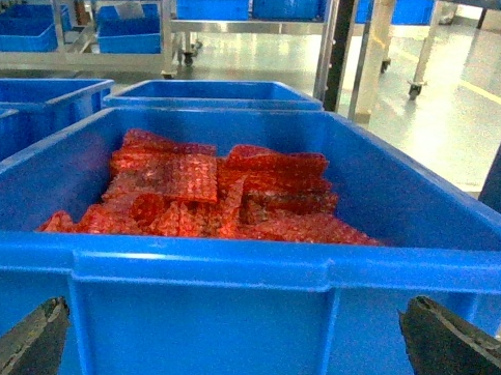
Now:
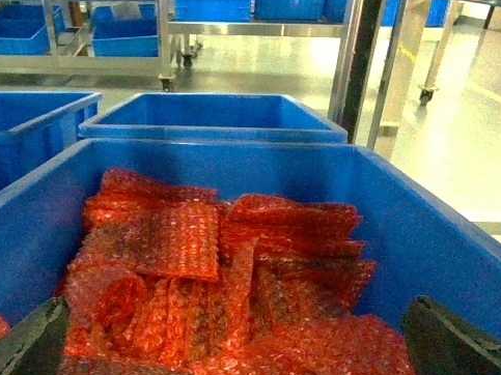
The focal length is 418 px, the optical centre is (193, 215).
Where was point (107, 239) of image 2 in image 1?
[130, 178]
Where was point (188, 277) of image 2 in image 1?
[194, 200]
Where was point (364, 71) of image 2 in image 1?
[342, 58]
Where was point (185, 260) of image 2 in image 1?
[192, 189]
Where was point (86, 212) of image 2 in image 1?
[112, 162]
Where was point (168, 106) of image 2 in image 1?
[174, 88]
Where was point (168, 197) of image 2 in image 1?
[177, 151]
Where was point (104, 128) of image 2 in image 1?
[124, 100]
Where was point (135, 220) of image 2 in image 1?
[152, 166]
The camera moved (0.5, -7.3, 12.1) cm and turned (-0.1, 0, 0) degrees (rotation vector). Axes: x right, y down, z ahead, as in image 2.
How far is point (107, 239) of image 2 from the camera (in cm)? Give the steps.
Same point in image 1: (130, 178)
Lens distortion: small
Without the rotation = (130, 178) rotated by (0.1, 0, 0) degrees = (130, 177)
Shift in y = 177 − 239 = -62 px
Pixels from centre = 177 − 215 = -38 px
Depth = (focal length × move down − pixels from centre × move ahead) / shift = (418 × (-7.3) − (-38) × 12.1) / (-62) = (-3051.4 − (-459.8)) / (-62) = -2591.6 / (-62) = 41.8 cm
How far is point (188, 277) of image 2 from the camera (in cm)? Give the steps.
Same point in image 1: (194, 200)
Lens distortion: small
Without the rotation = (194, 200) rotated by (0.1, 0, 0) degrees = (194, 199)
Shift in y = 199 − 277 = -78 px
Pixels from centre = 199 − 215 = -16 px
Depth = (focal length × move down − pixels from centre × move ahead) / shift = (418 × (-7.3) − (-16) × 12.1) / (-78) = (-3051.4 − (-193.6)) / (-78) = -2857.8 / (-78) = 36.6 cm
